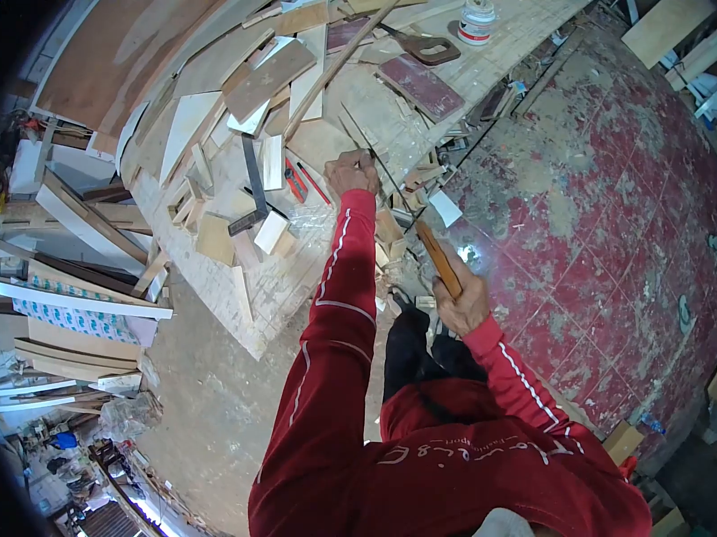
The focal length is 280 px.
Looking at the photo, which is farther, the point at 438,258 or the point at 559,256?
the point at 559,256

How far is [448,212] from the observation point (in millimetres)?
1095

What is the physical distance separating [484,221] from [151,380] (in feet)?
9.135

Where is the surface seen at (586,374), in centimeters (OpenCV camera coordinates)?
(115.4, 54.6, 97.4)

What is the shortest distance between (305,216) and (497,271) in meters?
0.860

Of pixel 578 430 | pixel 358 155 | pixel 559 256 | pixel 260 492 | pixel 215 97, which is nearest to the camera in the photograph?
pixel 260 492

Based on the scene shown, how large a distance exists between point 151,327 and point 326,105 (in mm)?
2135

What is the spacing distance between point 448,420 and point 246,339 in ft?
1.680

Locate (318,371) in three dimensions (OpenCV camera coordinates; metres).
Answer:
(-0.044, 0.109, 0.277)

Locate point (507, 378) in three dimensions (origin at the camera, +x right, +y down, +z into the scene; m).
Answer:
(0.206, 0.156, 0.326)

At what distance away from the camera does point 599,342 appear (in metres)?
0.965

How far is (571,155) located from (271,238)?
4.403ft

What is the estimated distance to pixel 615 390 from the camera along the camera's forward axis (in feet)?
3.042

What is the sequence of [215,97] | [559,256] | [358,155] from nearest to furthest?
[358,155] < [215,97] < [559,256]

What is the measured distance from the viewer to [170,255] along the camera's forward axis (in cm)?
70.9

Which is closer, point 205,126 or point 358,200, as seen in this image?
point 358,200

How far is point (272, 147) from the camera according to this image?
568 millimetres

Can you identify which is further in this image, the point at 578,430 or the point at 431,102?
the point at 431,102

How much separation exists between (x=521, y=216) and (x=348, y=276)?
98.3 centimetres

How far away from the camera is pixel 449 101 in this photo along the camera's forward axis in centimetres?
48.1

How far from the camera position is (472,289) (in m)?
0.341

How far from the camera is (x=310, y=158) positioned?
1.829 ft

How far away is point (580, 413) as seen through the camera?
39.49 inches
